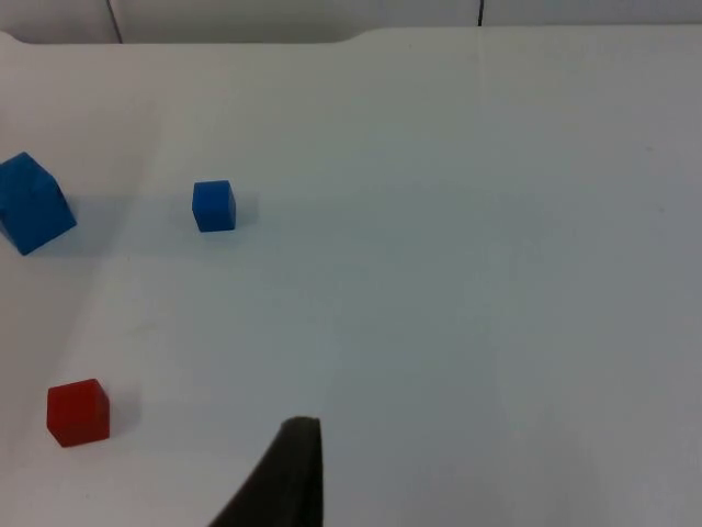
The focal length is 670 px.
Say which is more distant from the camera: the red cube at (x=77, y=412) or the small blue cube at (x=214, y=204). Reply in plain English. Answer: The small blue cube is the more distant one.
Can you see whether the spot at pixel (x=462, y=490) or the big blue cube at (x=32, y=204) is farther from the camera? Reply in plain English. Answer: Probably the big blue cube at (x=32, y=204).
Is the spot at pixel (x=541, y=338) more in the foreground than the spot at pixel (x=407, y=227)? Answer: Yes.
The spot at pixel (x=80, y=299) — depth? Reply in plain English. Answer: It's 50.7 centimeters away.
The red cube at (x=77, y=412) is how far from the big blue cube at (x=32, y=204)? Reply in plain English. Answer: Estimated: 18.9 centimeters.
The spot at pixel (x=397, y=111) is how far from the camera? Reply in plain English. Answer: The spot at pixel (x=397, y=111) sits about 64.4 centimeters away.
